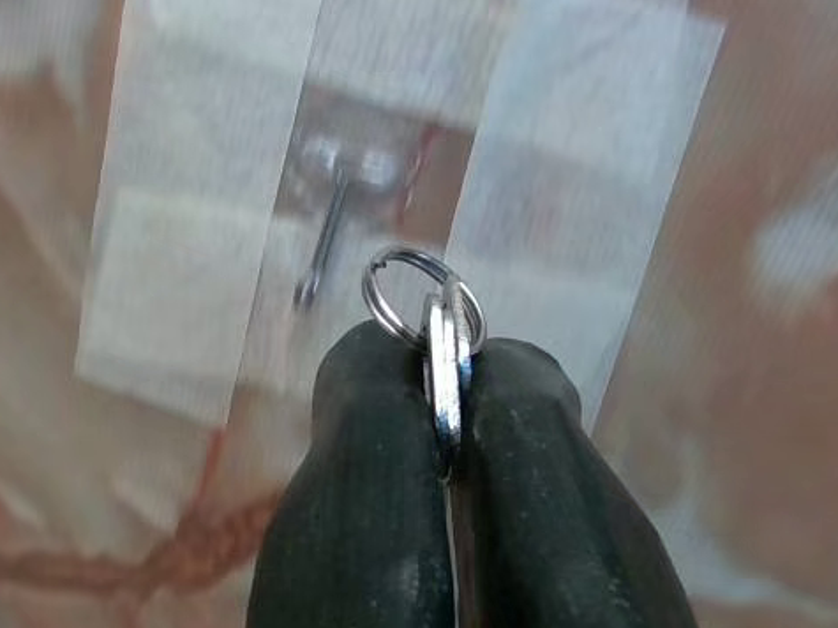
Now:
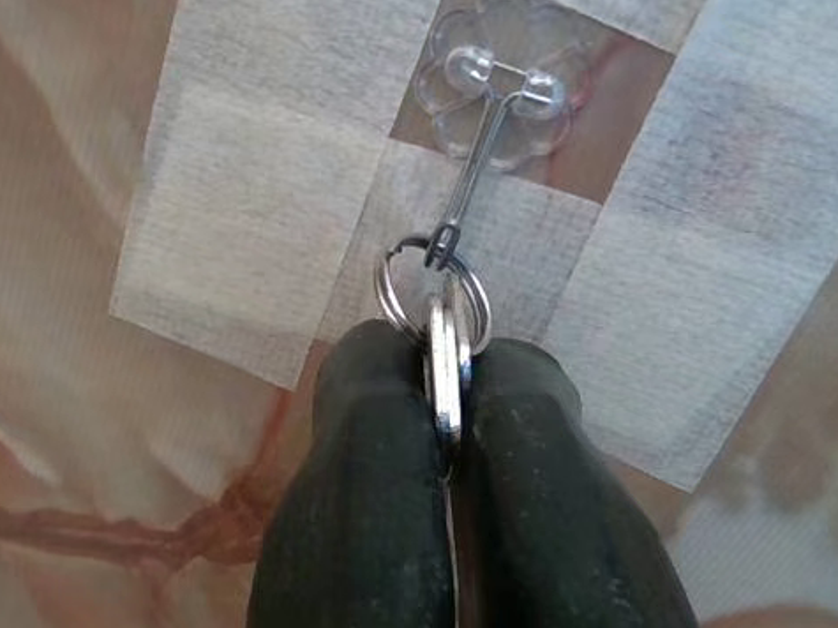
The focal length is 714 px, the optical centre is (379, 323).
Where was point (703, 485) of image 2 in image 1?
hidden
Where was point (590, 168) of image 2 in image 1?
[429, 225]
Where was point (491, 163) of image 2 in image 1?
[350, 228]
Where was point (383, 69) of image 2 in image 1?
[261, 164]
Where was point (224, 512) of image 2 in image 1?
[180, 543]
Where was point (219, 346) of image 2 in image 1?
[162, 394]
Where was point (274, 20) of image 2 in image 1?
[178, 135]
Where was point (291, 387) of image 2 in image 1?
[223, 428]
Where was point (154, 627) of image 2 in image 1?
out of view
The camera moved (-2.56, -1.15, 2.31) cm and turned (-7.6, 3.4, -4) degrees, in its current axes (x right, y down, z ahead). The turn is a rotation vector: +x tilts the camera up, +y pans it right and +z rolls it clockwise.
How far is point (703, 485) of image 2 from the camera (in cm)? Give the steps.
Match in image 1: hidden, so can't triangulate
Depth by eye ≈ 11.6 cm
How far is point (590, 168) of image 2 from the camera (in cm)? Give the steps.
Match in image 1: (429, 225)
Lens distortion: small
Without the rotation = (429, 225) rotated by (7.6, -3.4, 4) degrees = (398, 129)
Parallax in x = 398 − 590 = -192 px
Pixels from centre = 398 − 379 = 19 px
Depth = (focal length × move right − pixels from centre × move ahead) / parallax = (714 × (-2.56) − 19 × 2.31) / (-192) = (-1827.84 − 43.89) / (-192) = -1871.73 / (-192) = 9.7 cm
